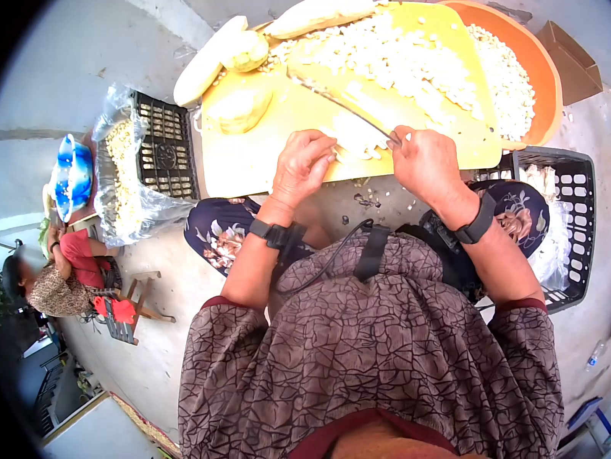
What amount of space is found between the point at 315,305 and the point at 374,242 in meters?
0.168

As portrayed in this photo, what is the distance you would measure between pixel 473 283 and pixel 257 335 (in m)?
0.327

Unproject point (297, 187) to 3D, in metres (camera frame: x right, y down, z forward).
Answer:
(-0.013, -0.062, 0.349)

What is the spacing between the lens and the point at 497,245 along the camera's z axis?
0.203m

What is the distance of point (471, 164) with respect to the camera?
0.335 metres

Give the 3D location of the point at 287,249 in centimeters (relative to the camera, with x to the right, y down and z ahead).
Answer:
(-3.2, 3.4, 40.9)

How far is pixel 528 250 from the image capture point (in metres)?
0.214

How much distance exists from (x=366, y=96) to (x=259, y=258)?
32.5 centimetres

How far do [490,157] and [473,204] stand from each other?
0.218 m

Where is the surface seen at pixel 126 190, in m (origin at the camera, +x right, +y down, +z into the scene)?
(-0.762, -0.163, 0.768)

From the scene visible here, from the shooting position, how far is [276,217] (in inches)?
13.92

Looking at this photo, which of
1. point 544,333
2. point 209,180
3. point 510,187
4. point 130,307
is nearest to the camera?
point 544,333

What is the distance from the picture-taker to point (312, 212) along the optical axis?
28.07 inches

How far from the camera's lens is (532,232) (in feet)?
0.666

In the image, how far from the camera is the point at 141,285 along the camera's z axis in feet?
3.377

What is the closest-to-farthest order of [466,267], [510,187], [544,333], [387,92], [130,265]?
[544,333]
[510,187]
[466,267]
[387,92]
[130,265]

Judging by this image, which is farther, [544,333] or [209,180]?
[209,180]

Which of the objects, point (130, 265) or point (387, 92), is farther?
point (130, 265)

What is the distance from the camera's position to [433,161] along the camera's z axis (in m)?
0.213

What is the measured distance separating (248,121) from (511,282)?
0.486 meters

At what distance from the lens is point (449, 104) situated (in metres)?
0.324

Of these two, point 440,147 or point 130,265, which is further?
point 130,265

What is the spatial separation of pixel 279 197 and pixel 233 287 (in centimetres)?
15.1
